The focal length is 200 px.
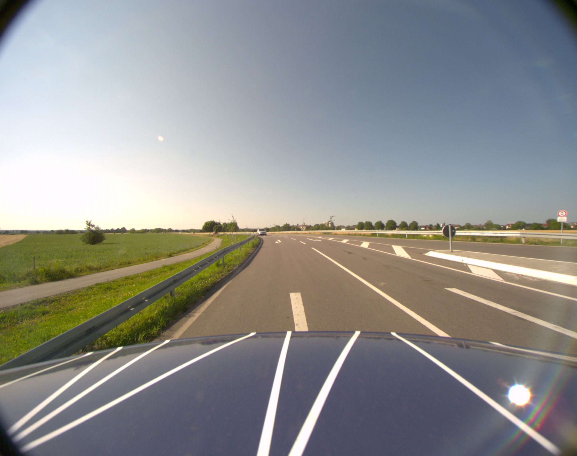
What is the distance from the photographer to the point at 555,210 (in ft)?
63.6

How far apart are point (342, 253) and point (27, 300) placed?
1327cm

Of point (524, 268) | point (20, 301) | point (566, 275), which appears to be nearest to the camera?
point (566, 275)

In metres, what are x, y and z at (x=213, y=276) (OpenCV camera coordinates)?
(-2.65, 1.59, 7.03)

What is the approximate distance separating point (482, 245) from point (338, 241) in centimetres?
1023

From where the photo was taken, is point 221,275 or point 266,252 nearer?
point 221,275

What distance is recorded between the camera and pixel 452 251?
11.0 m

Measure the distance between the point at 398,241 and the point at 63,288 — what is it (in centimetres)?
2107

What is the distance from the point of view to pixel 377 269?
7534mm

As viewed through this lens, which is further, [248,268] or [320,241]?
[320,241]

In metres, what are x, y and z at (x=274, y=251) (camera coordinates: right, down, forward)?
(-1.04, 1.45, 13.77)

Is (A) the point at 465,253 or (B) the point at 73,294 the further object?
(A) the point at 465,253

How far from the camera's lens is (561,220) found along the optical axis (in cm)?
1909

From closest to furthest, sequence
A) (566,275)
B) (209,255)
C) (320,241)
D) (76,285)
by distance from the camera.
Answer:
(566,275) → (76,285) → (320,241) → (209,255)

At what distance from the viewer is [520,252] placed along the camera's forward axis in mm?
9974

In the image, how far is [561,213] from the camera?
1906 centimetres

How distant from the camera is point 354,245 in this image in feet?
50.1

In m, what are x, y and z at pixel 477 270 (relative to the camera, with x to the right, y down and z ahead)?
(6.30, 1.35, 6.81)

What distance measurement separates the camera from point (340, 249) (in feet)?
44.3

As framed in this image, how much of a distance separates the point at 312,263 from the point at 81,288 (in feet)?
32.9

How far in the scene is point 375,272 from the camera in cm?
704

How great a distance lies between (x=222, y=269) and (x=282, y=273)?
8.38ft

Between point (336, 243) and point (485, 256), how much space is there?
9.87 m
